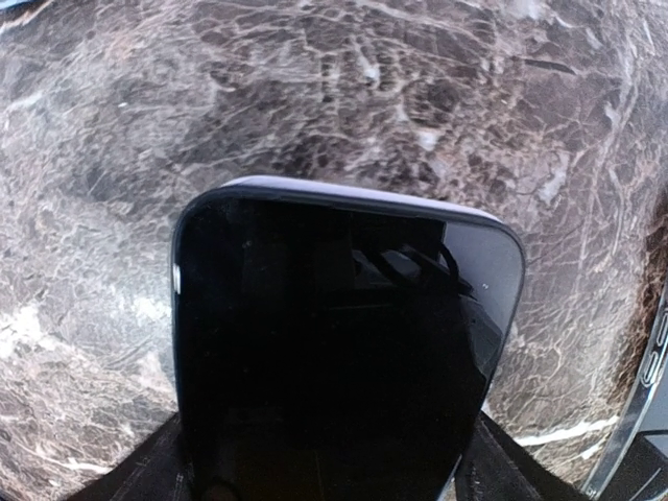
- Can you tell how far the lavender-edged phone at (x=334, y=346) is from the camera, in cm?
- 7.9 centimeters.
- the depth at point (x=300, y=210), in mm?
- 74 millimeters.
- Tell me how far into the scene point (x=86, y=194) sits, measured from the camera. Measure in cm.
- 8.4 centimeters.
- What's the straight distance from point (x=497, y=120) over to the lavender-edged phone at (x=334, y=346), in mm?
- 68 millimeters.
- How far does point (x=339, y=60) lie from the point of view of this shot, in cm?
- 7.7 centimeters.
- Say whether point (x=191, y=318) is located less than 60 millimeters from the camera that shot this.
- No.
